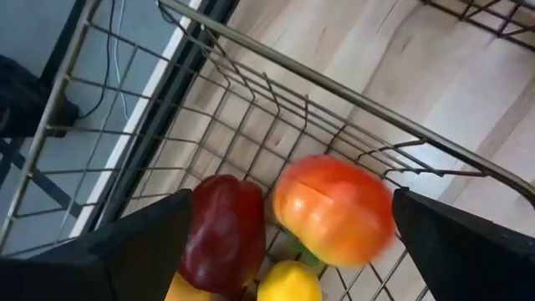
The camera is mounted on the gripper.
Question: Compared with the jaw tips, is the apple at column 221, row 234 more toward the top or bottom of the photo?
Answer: Bottom.

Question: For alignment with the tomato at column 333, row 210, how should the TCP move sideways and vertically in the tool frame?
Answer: Right by 2.5 cm / down by 2.4 cm.

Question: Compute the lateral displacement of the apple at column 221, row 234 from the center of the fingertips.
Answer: Left by 4.3 cm.

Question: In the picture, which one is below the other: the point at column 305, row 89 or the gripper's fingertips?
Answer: The gripper's fingertips.

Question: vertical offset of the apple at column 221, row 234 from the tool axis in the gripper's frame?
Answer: Down by 5.8 cm.

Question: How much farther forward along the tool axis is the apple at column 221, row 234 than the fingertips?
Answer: 5.6 cm.

